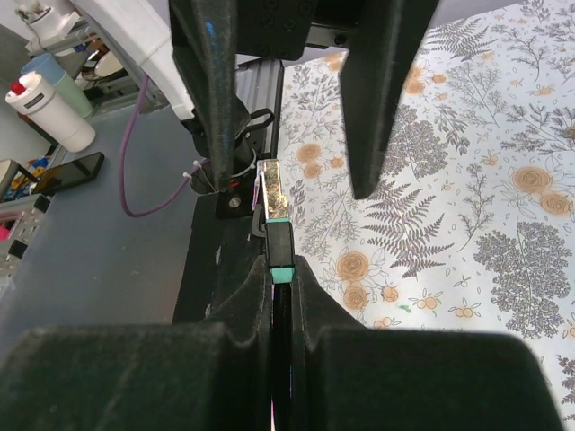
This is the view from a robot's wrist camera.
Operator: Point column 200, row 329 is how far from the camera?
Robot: 3 cm.
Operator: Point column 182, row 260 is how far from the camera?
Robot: 53 cm.
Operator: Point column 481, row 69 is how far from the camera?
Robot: 54 cm.
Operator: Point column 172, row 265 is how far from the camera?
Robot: 53 cm.
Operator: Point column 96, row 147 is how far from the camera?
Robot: 81 cm.
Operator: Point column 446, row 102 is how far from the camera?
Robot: 53 cm.
